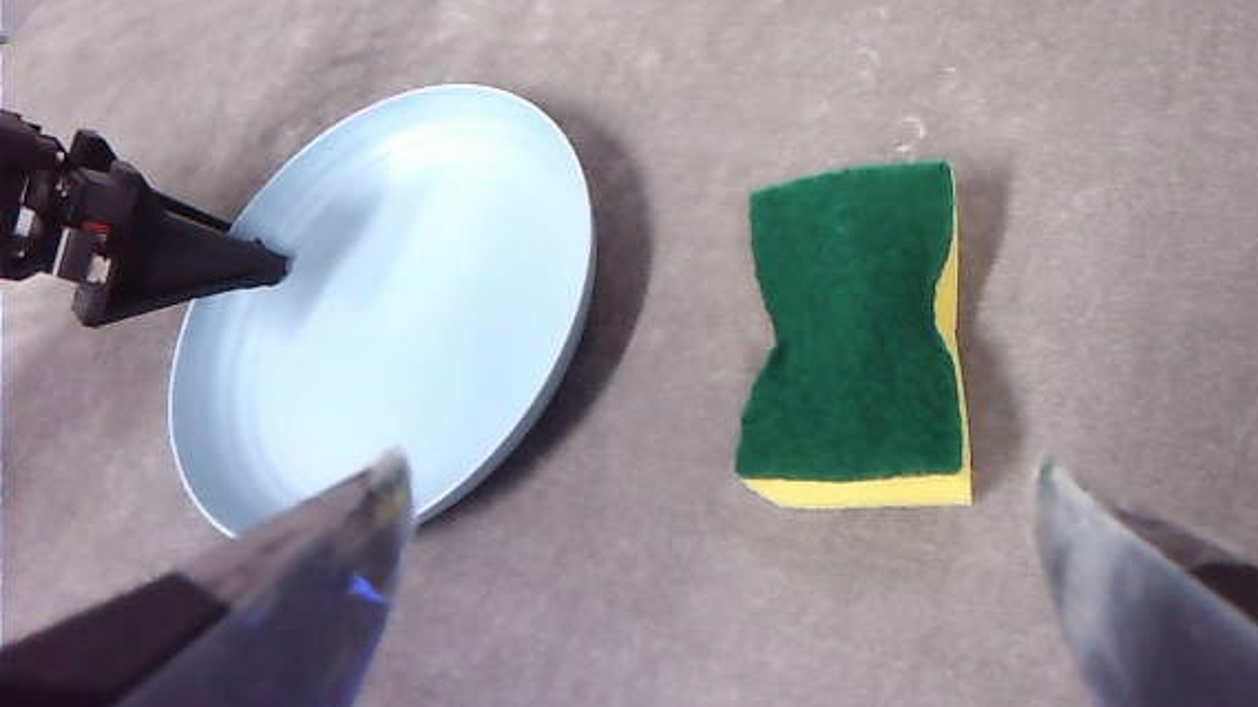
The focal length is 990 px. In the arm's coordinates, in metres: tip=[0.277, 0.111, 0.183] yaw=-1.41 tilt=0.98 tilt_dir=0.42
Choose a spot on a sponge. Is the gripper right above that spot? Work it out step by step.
Sponge: at (856, 414)
Going straight down, the gripper lands at: (950, 705)
Gap right in the picture ≈ -0.012 m
Gap up in the picture ≈ 0.072 m
Picture right, in the arm's axes = (cos(yaw), sin(yaw)) = (cos(-1.41), sin(-1.41)) = (0.160, -0.987)
Picture up, in the arm's axes = (-sin(yaw), cos(yaw)) = (0.987, 0.160)
Move = gap right × picture right + gap up × picture up = -0.012 × (0.160, -0.987) + 0.072 × (0.987, 0.160) = (0.069, 0.023) m
New position = tip + move = (0.277, 0.111) + (0.069, 0.023) = (0.346, 0.134) m
Distance to move = √(0.069² + 0.023²) = 0.073 m
Lined up (within 0.02 m)? 0.073 ≥ 0.02, so no
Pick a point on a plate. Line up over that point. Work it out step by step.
Plate: at (421, 325)
Going straight down, the gripper lands at: (950, 705)
Gap right in the picture ≈ -0.194 m
Gap up in the picture ≈ 0.153 m
Picture right, in the arm's axes = (cos(yaw), sin(yaw)) = (cos(-1.41), sin(-1.41)) = (0.160, -0.987)
Picture up, in the arm's axes = (-sin(yaw), cos(yaw)) = (0.987, 0.160)
Move = gap right × picture right + gap up × picture up = -0.194 × (0.160, -0.987) + 0.153 × (0.987, 0.160) = (0.120, 0.216) m
New position = tip + move = (0.277, 0.111) + (0.120, 0.216) = (0.397, 0.327) m
Distance to move = √(0.120² + 0.216²) = 0.247 m
Already lined up (within 0.02 m)? 0.247 ≥ 0.02, so no
